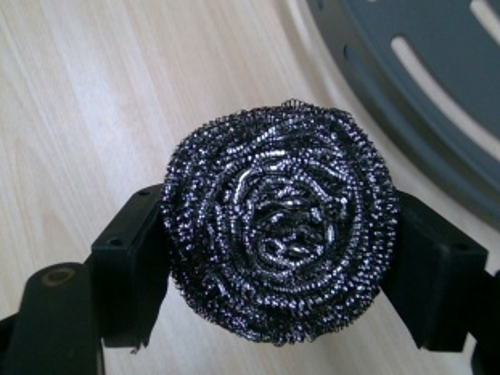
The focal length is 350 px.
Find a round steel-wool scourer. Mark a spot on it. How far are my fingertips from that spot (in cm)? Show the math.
Where the fingertips would meet: at (263, 202), depth ≈ 11.2 cm
Round steel-wool scourer: at (280, 198), depth ≈ 6.6 cm
Ahead = object depth - fingertip depth = 6.6 - 11.2 = -4.6 cm
Right of the fingertips ≈ 0.0 cm
Down from the fingertips ≈ -0.3 cm
Total distance = √(ahead² + right² + down²) = √((-4.6)² + 0.0² + (-0.3)²) = 4.6 cm
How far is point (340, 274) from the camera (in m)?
0.068
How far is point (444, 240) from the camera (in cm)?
6.5
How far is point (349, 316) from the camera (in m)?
0.072
